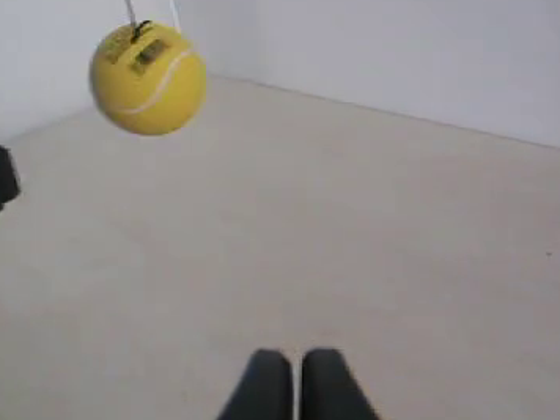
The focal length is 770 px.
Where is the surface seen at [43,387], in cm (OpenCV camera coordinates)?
(-15.2, 11.4, 50.8)

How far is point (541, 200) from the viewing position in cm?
60.3

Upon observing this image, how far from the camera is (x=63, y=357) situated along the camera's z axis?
53.5 cm

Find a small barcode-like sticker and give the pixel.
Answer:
(153, 54)

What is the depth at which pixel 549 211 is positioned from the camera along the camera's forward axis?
58.5cm

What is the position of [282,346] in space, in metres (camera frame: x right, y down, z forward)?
(0.002, 0.087, 0.496)

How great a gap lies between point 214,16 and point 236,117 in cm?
14.4

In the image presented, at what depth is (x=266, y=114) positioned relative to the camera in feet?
3.03

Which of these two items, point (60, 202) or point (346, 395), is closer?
point (346, 395)

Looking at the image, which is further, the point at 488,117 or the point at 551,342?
the point at 488,117

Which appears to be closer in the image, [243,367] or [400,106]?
[243,367]

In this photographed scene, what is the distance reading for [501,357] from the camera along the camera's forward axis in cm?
44.6

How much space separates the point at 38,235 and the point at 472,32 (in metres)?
0.43

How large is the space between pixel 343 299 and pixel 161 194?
28.9 centimetres

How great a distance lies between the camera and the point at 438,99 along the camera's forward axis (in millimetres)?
748

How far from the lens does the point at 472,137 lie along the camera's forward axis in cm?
74.3

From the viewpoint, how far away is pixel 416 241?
585mm

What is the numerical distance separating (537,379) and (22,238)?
0.49 m
